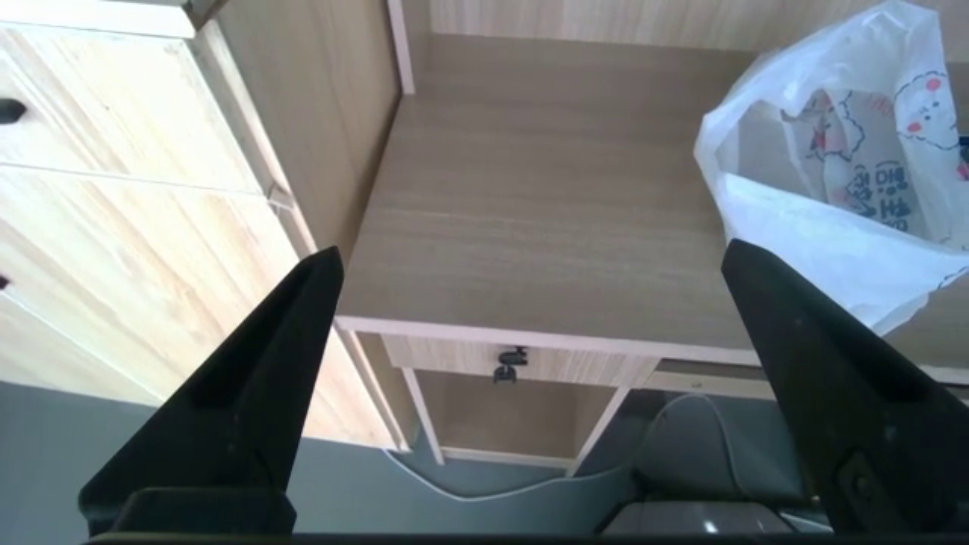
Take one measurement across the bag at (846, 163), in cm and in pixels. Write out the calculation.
Real span ≈ 27.6 cm
Opposite edges: (799, 42), (908, 320)
Span in the image = √((908 − 799)² + (320 − 42)²) = 299 px
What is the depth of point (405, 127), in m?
0.604
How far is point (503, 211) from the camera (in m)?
0.533
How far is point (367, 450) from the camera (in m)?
1.089
